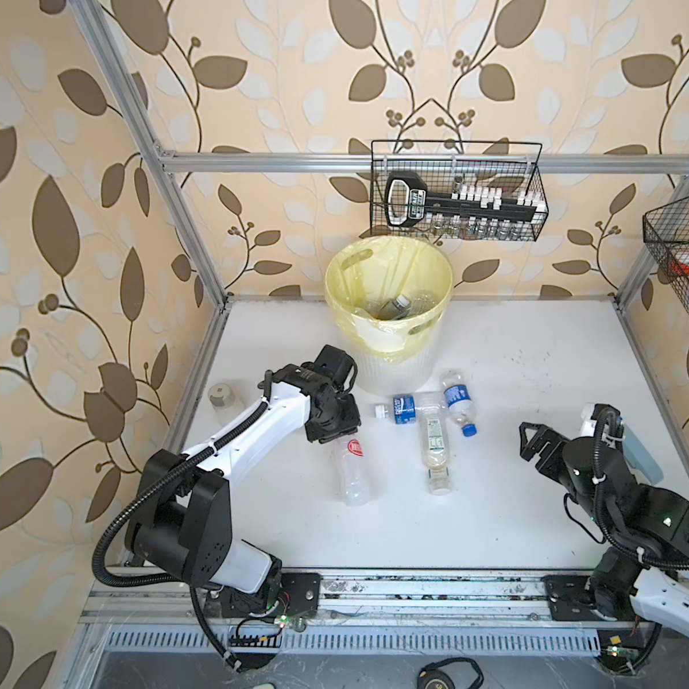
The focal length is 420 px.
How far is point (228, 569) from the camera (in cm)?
54.8
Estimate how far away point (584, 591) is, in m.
0.750
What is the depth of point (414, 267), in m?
0.978
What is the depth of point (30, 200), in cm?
64.0
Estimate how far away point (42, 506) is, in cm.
65.4
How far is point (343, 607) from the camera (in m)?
0.751
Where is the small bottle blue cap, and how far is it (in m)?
(458, 399), 0.955 m
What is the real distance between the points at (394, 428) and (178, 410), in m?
0.548
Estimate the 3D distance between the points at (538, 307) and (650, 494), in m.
0.744
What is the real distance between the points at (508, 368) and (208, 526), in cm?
81.8
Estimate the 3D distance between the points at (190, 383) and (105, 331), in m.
0.340
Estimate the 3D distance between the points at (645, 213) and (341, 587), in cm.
93.2
